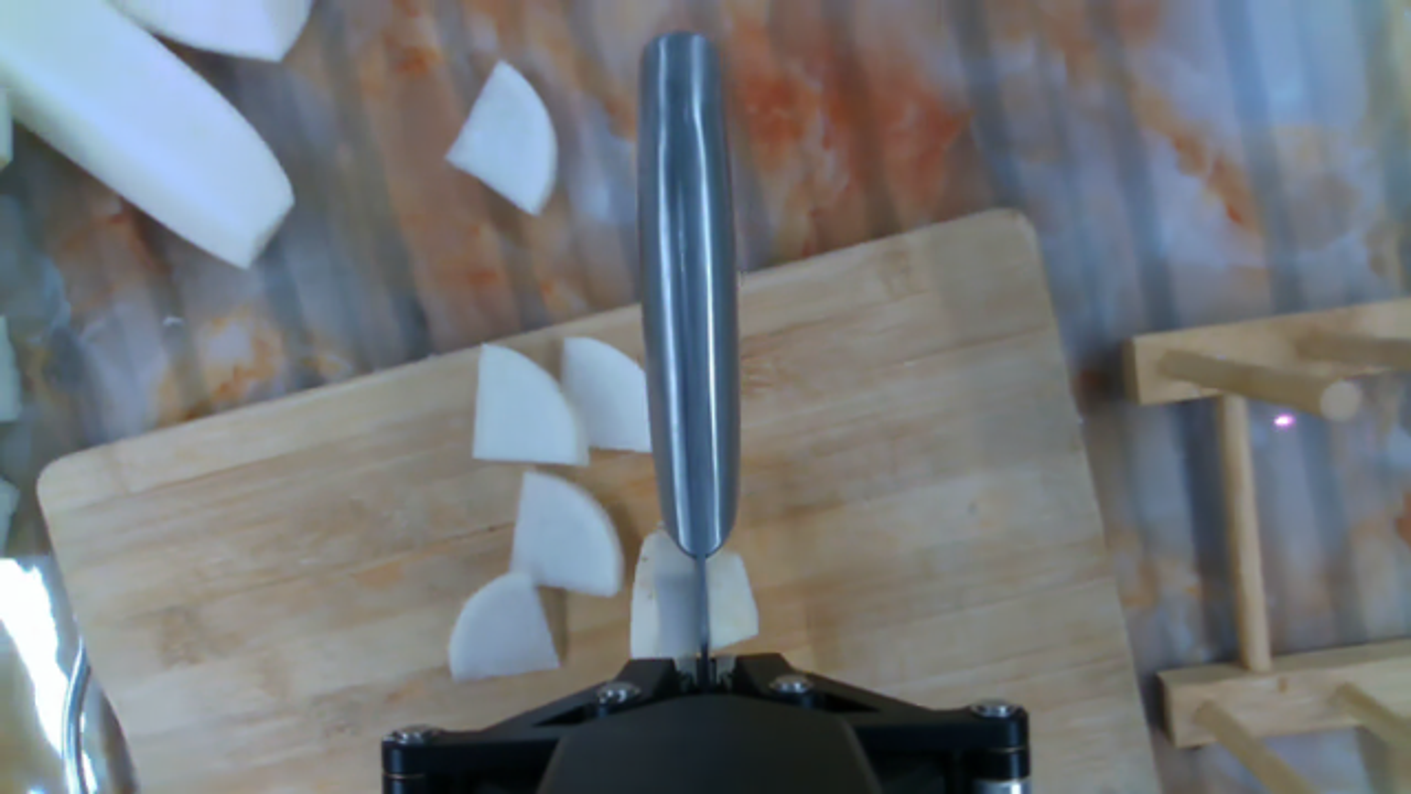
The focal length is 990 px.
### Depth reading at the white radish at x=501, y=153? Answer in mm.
327

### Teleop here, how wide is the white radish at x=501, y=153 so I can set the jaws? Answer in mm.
32

